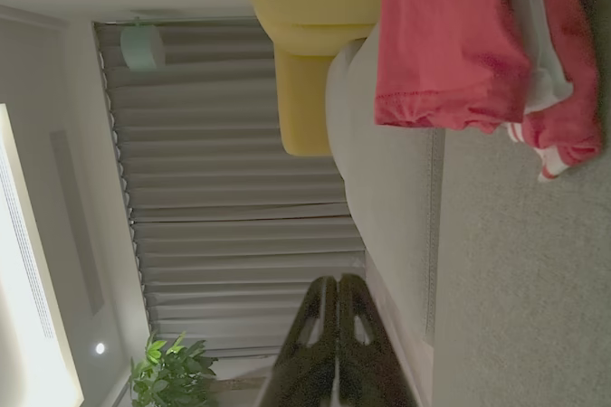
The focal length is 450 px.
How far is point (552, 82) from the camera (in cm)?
16.7
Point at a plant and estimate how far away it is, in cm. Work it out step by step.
Location: (170, 382)
Endpoints: (132, 398), (210, 385)
Apparent size = sqrt((210 - 132)^2 + (398 - 385)^2) = 79 px
Real size: about 59.1 cm
Distance = focal length * real size / apparent size = 450 * 59.1 / 79 = 336.6 cm
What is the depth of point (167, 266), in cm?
394.5
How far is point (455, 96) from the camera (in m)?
0.204
